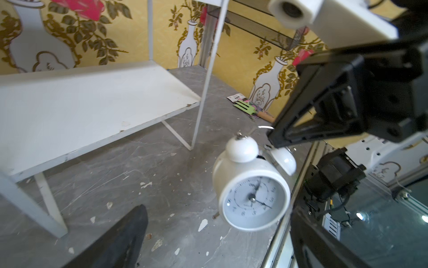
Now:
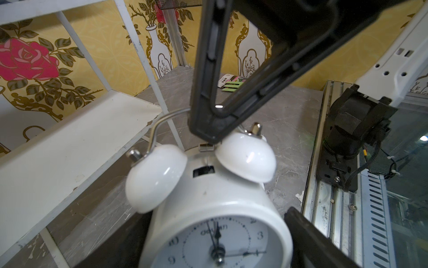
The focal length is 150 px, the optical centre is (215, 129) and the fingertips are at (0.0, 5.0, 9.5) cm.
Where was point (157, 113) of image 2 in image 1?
[196, 101]
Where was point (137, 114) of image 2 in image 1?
[177, 93]
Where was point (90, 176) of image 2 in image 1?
[135, 126]
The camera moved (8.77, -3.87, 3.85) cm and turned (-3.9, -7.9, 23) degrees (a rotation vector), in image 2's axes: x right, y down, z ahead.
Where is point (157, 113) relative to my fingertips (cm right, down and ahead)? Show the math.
Same point in image 1: (196, 101)
Lens distortion: small
Without the rotation = (196, 101) rotated by (3.9, 7.9, -23) degrees = (205, 97)
Disparity in x = 205 - 157 = 48 px
Pixels from centre = 205 - 215 = -10 px
Depth = (focal length · move right - pixels from centre · move ahead) / disparity = (150 · 8.77 - (-10) · 3.85) / 48 = (1315.5 - (-38.5)) / 48 = 1354 / 48 = 28.2 cm
Right of the camera = (x - centre x) · depth / focal length = (157 - 215) · 28.2 / 150 = -10.9 cm
Down from the camera = (y - centre y) · depth / focal length = (113 - 129) · 28.2 / 150 = -3.0 cm
Offset = (right, down, depth) - fingertips = (-10.9, -3.0, 28.2) - (0.0, 5.0, 9.5) = (-10.9, -8.0, 18.7) cm
If I closed now, would that point be between the fingertips? no
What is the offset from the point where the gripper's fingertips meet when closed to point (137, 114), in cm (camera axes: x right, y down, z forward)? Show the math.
Same point in image 1: (177, 93)
Lens distortion: small
Without the rotation = (177, 93) rotated by (3.9, 7.9, -23) degrees = (185, 97)
Disparity in x = 185 - 137 = 48 px
Pixels from centre = 185 - 215 = -30 px
Depth = (focal length · move right - pixels from centre · move ahead) / disparity = (150 · 8.77 - (-30) · 3.85) / 48 = (1315.5 - (-115.5)) / 48 = 1431 / 48 = 29.8 cm
Right of the camera = (x - centre x) · depth / focal length = (137 - 215) · 29.8 / 150 = -15.5 cm
Down from the camera = (y - centre y) · depth / focal length = (114 - 129) · 29.8 / 150 = -3.0 cm
Offset = (right, down, depth) - fingertips = (-15.5, -3.0, 29.8) - (0.0, 5.0, 9.5) = (-15.5, -8.0, 20.3) cm
If I closed now, would that point be between the fingertips? no
